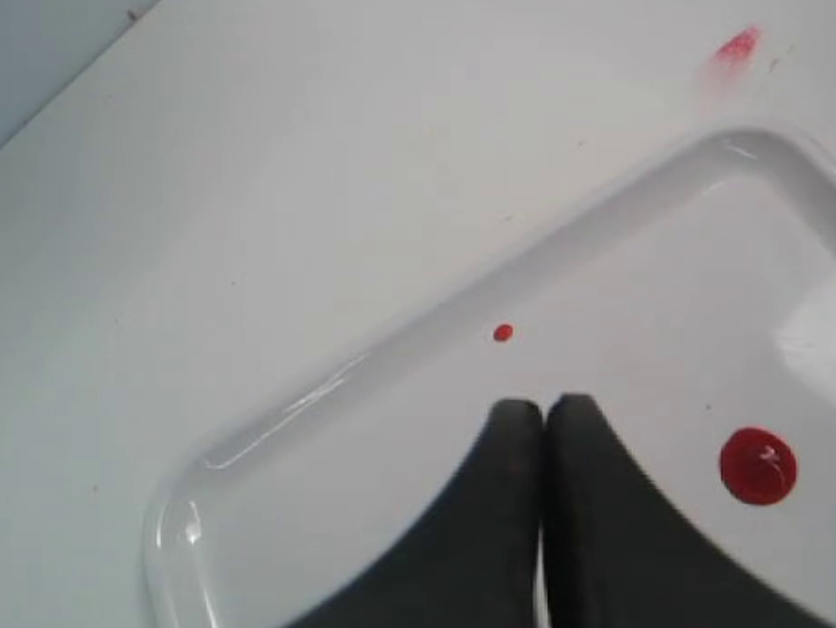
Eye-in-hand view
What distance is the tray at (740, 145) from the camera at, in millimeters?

About 315 mm.

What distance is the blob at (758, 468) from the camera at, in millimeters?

About 259 mm.

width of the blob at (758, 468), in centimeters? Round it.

About 2 cm.

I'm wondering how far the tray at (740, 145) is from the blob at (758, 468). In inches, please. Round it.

About 5 in.

